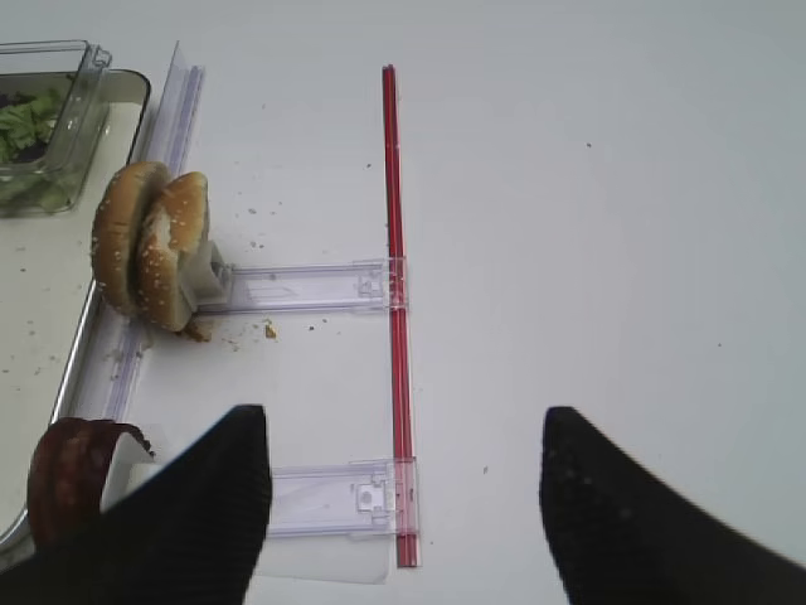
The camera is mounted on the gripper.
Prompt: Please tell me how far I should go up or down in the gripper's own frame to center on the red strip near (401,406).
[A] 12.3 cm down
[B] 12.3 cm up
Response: A

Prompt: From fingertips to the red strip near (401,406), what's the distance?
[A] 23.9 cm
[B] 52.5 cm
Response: A

